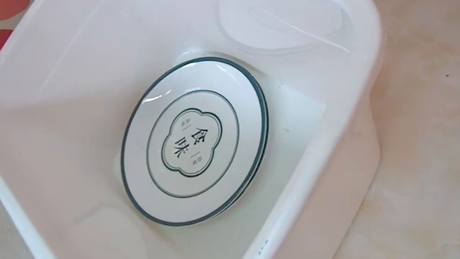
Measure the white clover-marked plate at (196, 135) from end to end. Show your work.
Actual size ~ 18.0 cm
Edge pixels: (155, 221), (234, 62)
Size in the image = sqrt((234 - 155)**2 + (221 - 62)**2) = 178 px
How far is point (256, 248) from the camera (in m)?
0.19
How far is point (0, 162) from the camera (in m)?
0.33
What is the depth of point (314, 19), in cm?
25.2
